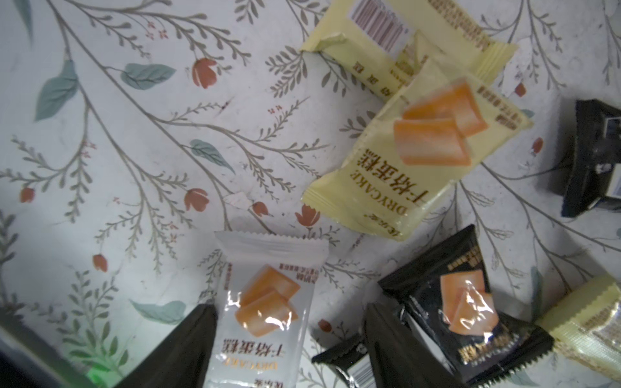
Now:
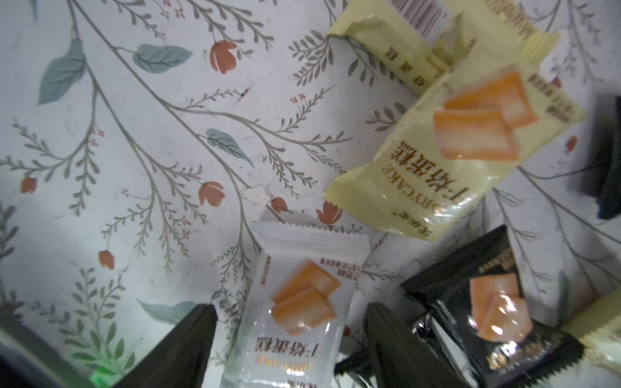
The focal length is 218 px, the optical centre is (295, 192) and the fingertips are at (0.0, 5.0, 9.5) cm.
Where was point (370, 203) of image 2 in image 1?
[343, 206]
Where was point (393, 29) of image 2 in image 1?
[358, 45]
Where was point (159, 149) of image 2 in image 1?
[146, 160]
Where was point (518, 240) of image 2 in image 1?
[490, 238]
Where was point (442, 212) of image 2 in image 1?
[406, 213]
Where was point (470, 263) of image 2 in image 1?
[440, 261]
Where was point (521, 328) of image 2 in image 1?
[489, 322]
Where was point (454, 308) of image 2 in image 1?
[426, 304]
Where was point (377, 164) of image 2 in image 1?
[345, 170]
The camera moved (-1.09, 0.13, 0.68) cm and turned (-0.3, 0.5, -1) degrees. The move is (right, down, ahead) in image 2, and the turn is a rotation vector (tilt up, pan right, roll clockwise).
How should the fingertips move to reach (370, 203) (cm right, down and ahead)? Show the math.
Same point in image 1: (343, 206)
Lens distortion: small
Corrected for the turn = (343, 206) rotated by (0.3, -0.5, 1) degrees = (341, 206)
Shift in x = 341 − 370 = -29 px
Pixels from centre = 341 − 295 = 46 px
Depth = (focal length × move right − pixels from centre × move ahead) ÷ shift = (218 × (-1.09) − 46 × 0.68) ÷ (-29) = (-237.62 − 31.28) ÷ (-29) = -268.9 ÷ (-29) = 9.3 cm
Right of the camera = (x − centre x) × depth ÷ focal length = (370 − 295) × 9.3 ÷ 218 = 3.2 cm
Down from the camera = (y − centre y) × depth ÷ focal length = (203 − 192) × 9.3 ÷ 218 = 0.5 cm
Offset = (right, down, depth) − fingertips = (3.2, 0.5, 9.3) − (0.0, 5.0, 9.5) = (3.2, -4.5, -0.2) cm
Between the fingers? no
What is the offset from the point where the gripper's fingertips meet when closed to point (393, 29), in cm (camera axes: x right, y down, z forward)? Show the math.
Same point in image 1: (358, 45)
Lens distortion: small
Corrected for the turn = (358, 45) rotated by (0.3, -0.5, 1) degrees = (359, 45)
Shift in x = 359 − 393 = -34 px
Pixels from centre = 359 − 295 = 64 px
Depth = (focal length × move right − pixels from centre × move ahead) ÷ shift = (218 × (-1.09) − 64 × 0.68) ÷ (-34) = (-237.62 − 43.52) ÷ (-34) = -281.14 ÷ (-34) = 8.3 cm
Right of the camera ≈ 3.8 cm
Down from the camera ≈ -5.8 cm
Offset = (right, down, depth) − fingertips = (3.8, -5.8, 8.3) − (0.0, 5.0, 9.5) = (3.8, -10.8, -1.2) cm
Between the fingers? no
